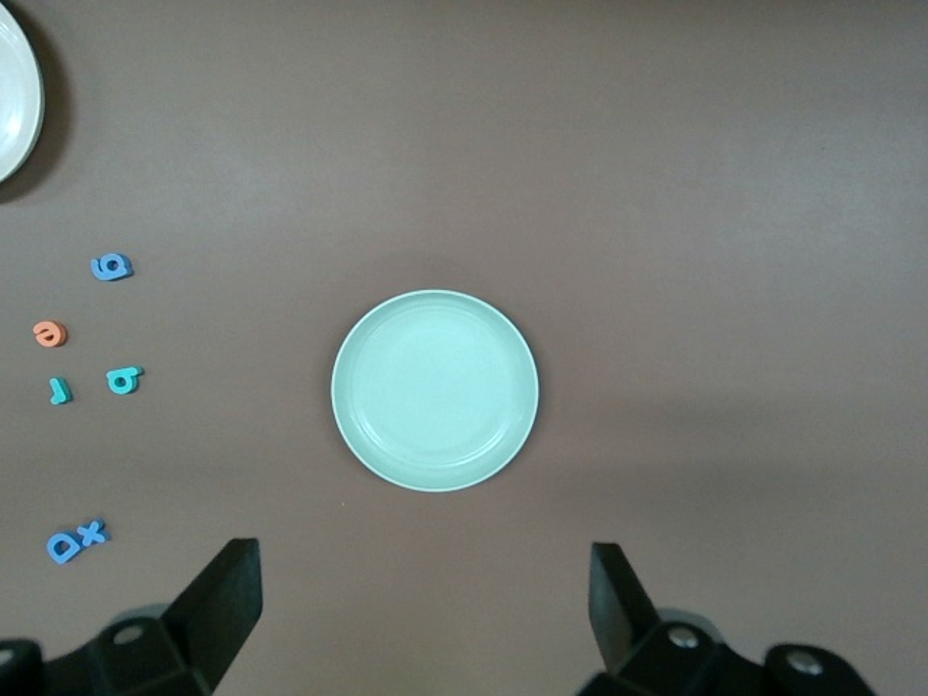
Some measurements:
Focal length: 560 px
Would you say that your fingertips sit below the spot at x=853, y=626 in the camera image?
No.

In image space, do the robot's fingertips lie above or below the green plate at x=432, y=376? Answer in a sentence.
The robot's fingertips appear below the green plate at x=432, y=376 in the image.

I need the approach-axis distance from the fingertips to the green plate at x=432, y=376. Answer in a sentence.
The forward distance from the fingertips along the approach axis to the green plate at x=432, y=376 is 0.395 metres.

